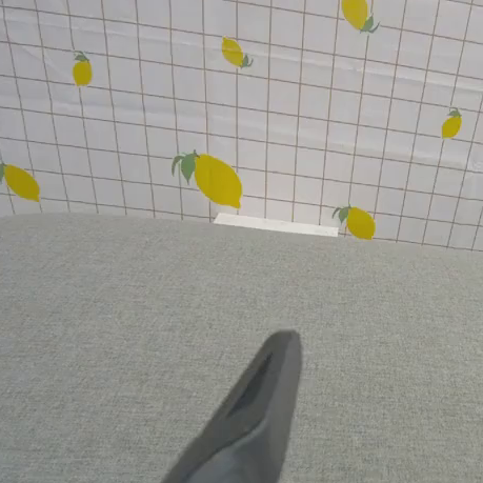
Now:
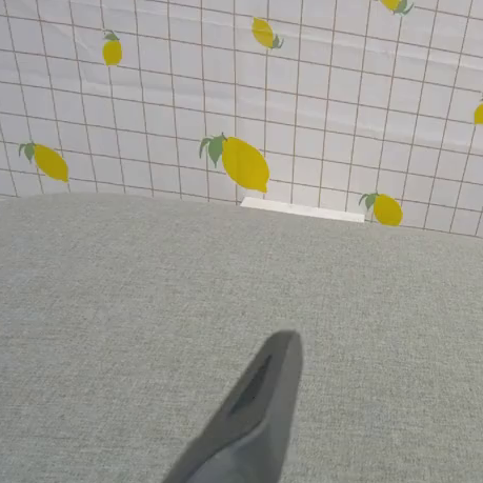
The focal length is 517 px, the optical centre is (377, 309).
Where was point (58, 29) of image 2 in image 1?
[28, 51]
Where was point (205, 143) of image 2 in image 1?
[177, 161]
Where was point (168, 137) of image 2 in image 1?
[140, 155]
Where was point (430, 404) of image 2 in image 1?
[390, 407]
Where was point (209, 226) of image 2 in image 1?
[179, 243]
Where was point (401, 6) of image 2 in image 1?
[367, 25]
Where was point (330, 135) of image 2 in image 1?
[302, 150]
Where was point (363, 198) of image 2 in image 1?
[336, 211]
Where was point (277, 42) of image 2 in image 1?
[247, 61]
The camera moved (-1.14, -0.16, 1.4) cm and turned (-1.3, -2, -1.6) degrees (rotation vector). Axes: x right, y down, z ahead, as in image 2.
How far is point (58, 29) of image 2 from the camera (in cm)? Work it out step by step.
Match in image 1: (28, 51)
Lens distortion: too large to triangulate
Depth ≈ 77.5 cm
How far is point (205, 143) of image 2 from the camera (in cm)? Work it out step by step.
Match in image 1: (177, 161)
Lens distortion: small
Without the rotation = (177, 161) rotated by (1.3, 2, 1.6) degrees = (201, 145)
Parallax in x = 201 - 205 = -4 px, too small to triangulate
Depth ≈ 87.8 cm
